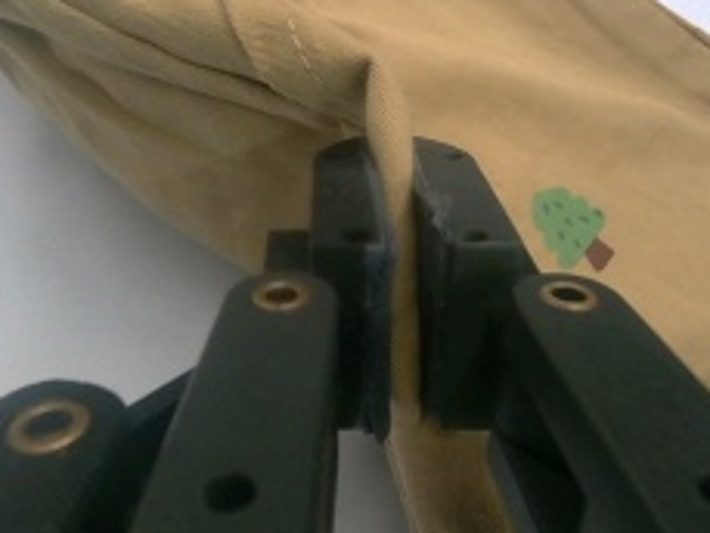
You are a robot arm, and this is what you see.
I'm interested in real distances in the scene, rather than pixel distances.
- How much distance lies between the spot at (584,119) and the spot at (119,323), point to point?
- Around 6.7 inches.
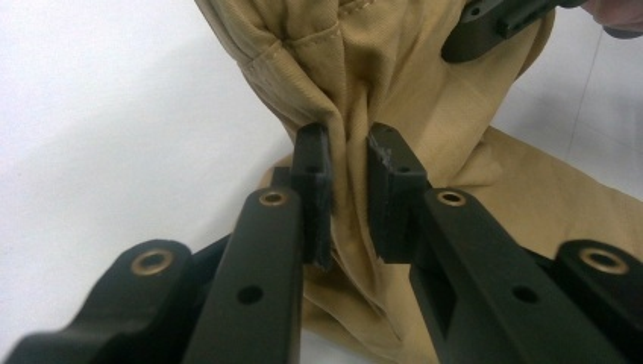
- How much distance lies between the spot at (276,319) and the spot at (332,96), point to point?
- Around 2.6 inches.
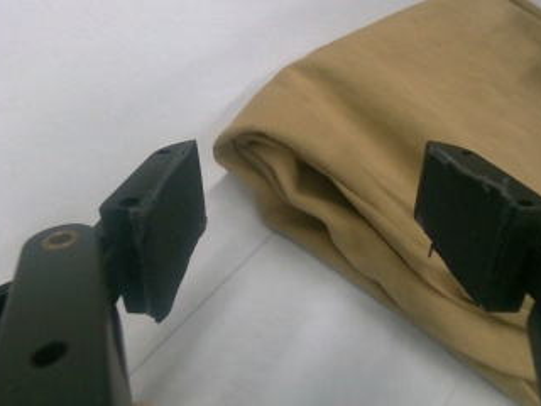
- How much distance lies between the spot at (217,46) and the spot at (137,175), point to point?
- Around 5.1 inches.
